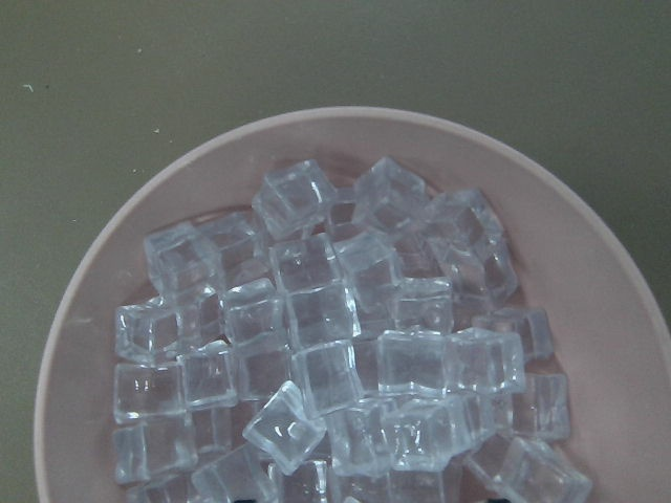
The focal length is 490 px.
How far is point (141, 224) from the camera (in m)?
0.168
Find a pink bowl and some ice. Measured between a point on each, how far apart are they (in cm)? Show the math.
Pink bowl: pixel (577, 272), depth ≈ 17.1 cm
Ice: pixel (322, 369), depth ≈ 18.5 cm
Gap in the image plane ≈ 9.7 cm
Depth gap = 18.5 − 17.1 = 1.4 cm
Distance = √(gap in the image plane² + depth gap²) = √(9.7² + 1.4²) = 9.8 cm
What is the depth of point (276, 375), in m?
0.192
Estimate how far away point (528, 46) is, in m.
0.258
